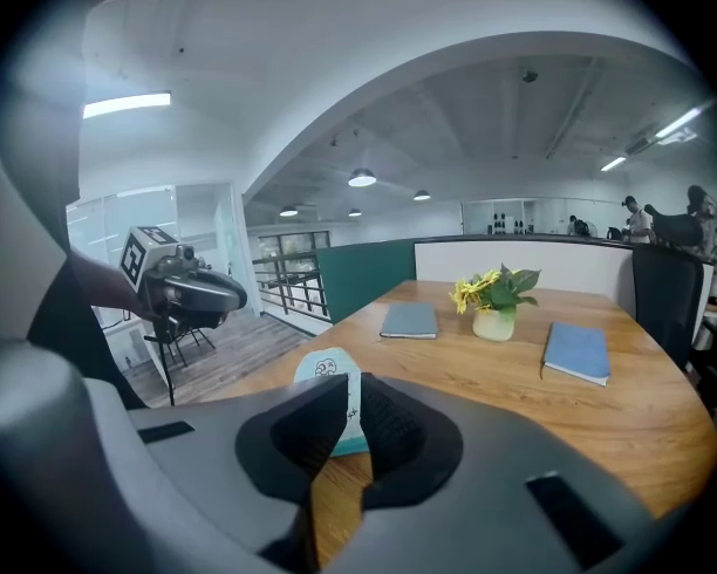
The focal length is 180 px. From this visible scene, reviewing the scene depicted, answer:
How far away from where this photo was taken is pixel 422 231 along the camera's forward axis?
5.474 metres

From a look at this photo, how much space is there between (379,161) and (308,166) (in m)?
1.675

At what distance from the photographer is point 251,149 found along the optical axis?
2.014 metres

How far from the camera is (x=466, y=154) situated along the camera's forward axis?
3.610 meters

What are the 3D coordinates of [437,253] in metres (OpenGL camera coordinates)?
(0.399, 0.168, -0.842)

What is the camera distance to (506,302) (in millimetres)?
285

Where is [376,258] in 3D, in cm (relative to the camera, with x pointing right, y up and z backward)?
(11.2, 17.6, -107.2)

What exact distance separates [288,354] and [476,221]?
21.443 ft

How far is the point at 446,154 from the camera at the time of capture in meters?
3.650

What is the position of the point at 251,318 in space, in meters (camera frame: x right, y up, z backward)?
(-1.896, -0.552, -2.823)

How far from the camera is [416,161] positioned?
3906 mm

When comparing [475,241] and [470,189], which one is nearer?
[475,241]

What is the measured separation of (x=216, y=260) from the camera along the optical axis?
117.40 inches

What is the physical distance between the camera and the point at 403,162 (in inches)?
152.83

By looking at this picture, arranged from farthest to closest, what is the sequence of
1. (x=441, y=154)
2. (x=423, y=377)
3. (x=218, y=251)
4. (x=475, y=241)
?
(x=441, y=154) > (x=218, y=251) > (x=475, y=241) > (x=423, y=377)

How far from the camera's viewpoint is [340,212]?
522.3cm

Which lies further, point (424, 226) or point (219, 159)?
point (424, 226)

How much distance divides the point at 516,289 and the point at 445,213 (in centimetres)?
595.4

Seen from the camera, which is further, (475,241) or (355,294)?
(355,294)

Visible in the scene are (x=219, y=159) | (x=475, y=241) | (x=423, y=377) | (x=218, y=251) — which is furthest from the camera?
(x=218, y=251)

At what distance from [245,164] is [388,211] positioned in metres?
4.374

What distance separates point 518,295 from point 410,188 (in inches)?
222.87

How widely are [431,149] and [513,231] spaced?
11.916ft
